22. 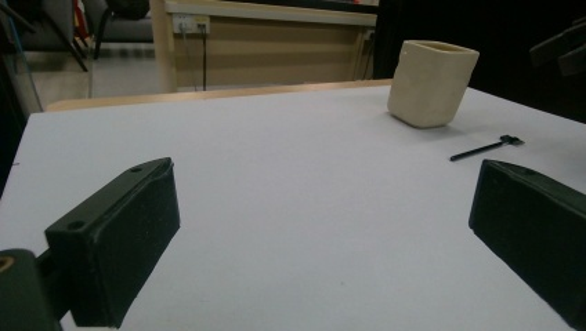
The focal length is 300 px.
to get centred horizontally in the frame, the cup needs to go left.
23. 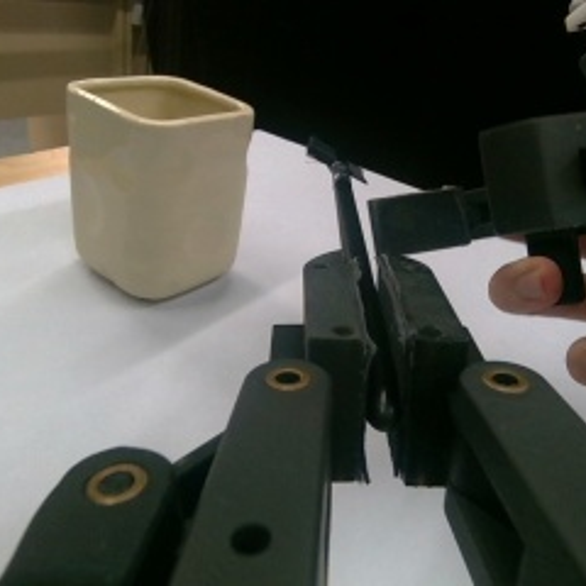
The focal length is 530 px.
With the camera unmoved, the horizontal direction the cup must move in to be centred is right.
